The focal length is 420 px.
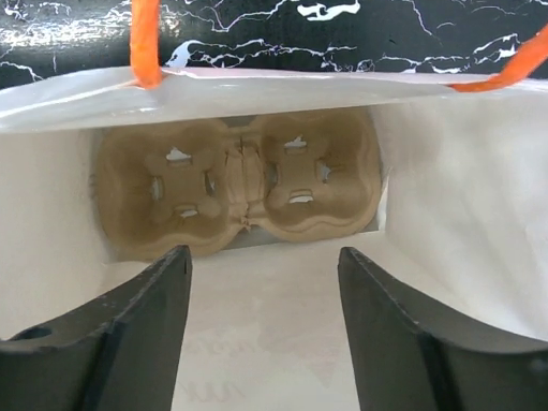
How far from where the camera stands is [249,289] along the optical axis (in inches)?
11.77

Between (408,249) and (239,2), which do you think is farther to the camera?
(239,2)

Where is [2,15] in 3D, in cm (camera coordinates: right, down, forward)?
(-20.2, -14.2, 30.6)

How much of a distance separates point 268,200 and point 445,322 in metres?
0.236

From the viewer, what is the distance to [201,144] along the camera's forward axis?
0.959 ft

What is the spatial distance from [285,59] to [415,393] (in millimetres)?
312

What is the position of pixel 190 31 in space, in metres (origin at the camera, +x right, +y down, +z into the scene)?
(-0.066, -0.137, 0.329)

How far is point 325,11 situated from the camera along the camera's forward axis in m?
0.342

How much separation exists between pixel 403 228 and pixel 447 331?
0.236m

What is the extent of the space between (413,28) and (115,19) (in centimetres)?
24.4

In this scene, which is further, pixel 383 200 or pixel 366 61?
pixel 366 61

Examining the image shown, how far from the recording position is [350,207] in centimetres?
32.8

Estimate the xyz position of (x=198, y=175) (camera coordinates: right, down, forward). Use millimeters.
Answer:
(-54, -22, 304)

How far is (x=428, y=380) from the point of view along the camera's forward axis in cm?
6.7

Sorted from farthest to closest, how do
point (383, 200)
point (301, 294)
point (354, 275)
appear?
point (383, 200), point (301, 294), point (354, 275)

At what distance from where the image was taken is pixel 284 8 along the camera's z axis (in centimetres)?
33.6

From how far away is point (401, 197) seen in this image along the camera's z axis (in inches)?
12.12

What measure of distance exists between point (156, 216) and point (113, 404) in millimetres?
239

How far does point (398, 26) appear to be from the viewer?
354 millimetres

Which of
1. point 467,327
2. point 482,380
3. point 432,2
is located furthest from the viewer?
point 432,2

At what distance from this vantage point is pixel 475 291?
22.8cm

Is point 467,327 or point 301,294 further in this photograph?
point 301,294

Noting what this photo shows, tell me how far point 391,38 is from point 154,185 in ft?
0.760
